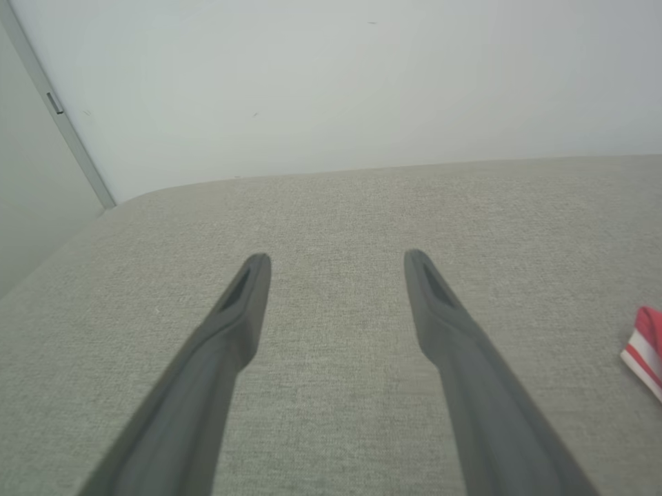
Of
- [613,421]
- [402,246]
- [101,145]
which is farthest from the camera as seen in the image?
[101,145]

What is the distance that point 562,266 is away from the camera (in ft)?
0.771

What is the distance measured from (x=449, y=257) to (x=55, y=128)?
0.721 metres

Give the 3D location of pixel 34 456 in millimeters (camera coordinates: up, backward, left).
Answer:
(-115, -189, 164)

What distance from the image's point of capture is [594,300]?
0.208 meters

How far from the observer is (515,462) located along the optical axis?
0.171ft

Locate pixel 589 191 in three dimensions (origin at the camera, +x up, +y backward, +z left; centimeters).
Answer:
(5.6, -31.3, -25.7)

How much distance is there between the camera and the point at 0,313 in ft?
1.023

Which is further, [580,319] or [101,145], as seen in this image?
[101,145]

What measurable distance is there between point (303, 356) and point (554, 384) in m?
0.142

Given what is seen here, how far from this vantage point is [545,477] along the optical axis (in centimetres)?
4.8

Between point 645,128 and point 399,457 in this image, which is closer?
point 399,457

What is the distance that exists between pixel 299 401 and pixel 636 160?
0.460m

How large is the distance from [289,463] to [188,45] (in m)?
0.604

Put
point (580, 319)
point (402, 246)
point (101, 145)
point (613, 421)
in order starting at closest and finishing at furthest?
point (613, 421), point (580, 319), point (402, 246), point (101, 145)

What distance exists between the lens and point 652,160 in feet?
1.185

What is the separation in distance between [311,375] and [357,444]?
0.046m

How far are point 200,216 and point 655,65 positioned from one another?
69.8 cm

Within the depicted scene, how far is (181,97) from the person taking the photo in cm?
59.0

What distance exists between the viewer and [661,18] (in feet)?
1.393

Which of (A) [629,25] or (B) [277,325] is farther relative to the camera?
(A) [629,25]

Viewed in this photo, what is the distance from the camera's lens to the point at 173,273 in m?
0.300

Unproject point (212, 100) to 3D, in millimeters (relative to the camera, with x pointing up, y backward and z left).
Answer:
(256, -586, 205)
